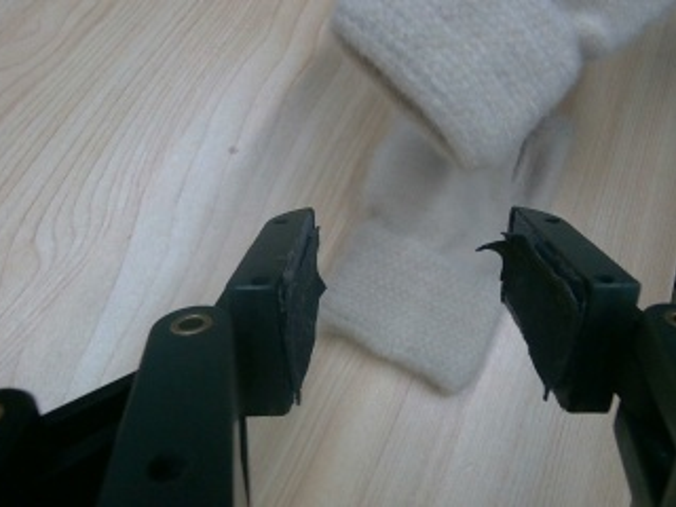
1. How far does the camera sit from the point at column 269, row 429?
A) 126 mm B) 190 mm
B
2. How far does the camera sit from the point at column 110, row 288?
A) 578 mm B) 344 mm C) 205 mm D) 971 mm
C
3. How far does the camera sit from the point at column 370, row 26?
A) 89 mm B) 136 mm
B
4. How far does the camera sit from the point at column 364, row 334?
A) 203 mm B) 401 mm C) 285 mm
A
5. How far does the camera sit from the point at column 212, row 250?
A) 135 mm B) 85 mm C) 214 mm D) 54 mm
C
